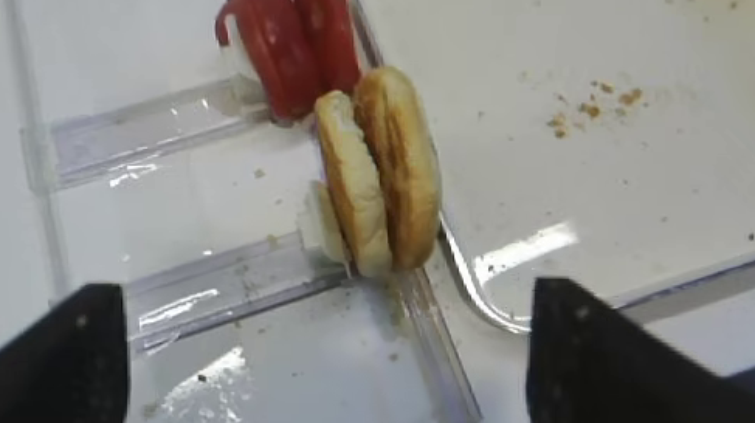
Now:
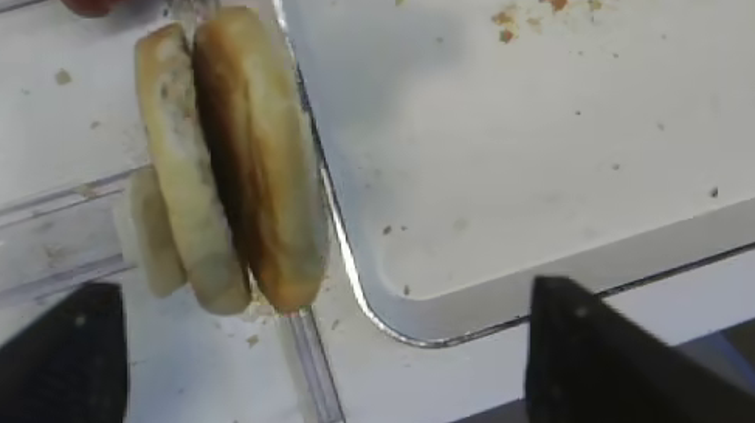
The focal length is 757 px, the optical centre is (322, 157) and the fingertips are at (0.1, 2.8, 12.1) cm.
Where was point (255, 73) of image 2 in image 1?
[390, 81]
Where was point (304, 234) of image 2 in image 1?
[428, 157]
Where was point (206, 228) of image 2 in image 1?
[366, 167]
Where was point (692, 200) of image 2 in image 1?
[733, 242]
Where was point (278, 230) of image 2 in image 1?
[407, 161]
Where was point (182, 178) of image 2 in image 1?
[348, 140]
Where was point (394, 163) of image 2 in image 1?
[491, 220]
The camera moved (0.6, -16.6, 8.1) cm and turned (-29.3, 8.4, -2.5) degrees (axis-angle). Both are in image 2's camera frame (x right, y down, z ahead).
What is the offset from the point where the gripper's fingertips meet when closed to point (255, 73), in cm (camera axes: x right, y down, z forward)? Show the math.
Match in image 1: (390, 81)
Lens distortion: small
Corrected for the turn = (390, 81) rotated by (29.3, -8.4, 2.5) degrees = (293, -372)
Disparity in y = -372 - 73 = -445 px
Pixels from centre = -372 - 157 = -529 px
Depth = (focal length · move down - pixels from centre · move ahead) / disparity = (757 · (-16.6) - (-529) · 8.1) / (-445) = (-12566.2 - (-4284.9)) / (-445) = -8281.3 / (-445) = 18.6 cm
Right of the camera = (x - centre x) · depth / focal length = (255 - 322) · 18.6 / 757 = -1.6 cm
Down from the camera = (y - centre y) · depth / focal length = (73 - 157) · 18.6 / 757 = -2.1 cm
From the fingertips = (right, down, depth) - fingertips = (-1.6, -2.1, 18.6) - (0.1, 2.8, 12.1) = (-1.7, -4.9, 6.5) cm
Would closing now pinch that exact spot? no
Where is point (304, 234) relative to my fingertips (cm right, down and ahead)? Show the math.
Match in image 1: (428, 157)
Lens distortion: small
Corrected for the turn = (428, 157) rotated by (29.3, -8.4, 2.5) degrees = (330, -263)
Disparity in y = -263 - 234 = -497 px
Pixels from centre = -263 - 157 = -420 px
Depth = (focal length · move down - pixels from centre · move ahead) / disparity = (757 · (-16.6) - (-420) · 8.1) / (-497) = (-12566.2 - (-3402)) / (-497) = -9164.2 / (-497) = 18.4 cm
Right of the camera = (x - centre x) · depth / focal length = (304 - 322) · 18.4 / 757 = -0.4 cm
Down from the camera = (y - centre y) · depth / focal length = (234 - 157) · 18.4 / 757 = 1.9 cm
From the fingertips = (right, down, depth) - fingertips = (-0.4, 1.9, 18.4) - (0.1, 2.8, 12.1) = (-0.5, -0.9, 6.3) cm
Would closing now pinch that exact spot? no
